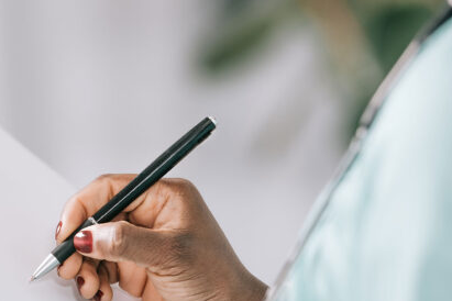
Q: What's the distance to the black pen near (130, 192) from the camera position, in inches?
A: around 21.1 inches
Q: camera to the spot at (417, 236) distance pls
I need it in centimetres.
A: around 34.4 centimetres
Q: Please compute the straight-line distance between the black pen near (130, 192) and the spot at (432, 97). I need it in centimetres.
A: around 21.1 centimetres
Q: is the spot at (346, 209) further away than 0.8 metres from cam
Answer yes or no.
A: no
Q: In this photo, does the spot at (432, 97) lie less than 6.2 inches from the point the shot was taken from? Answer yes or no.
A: no
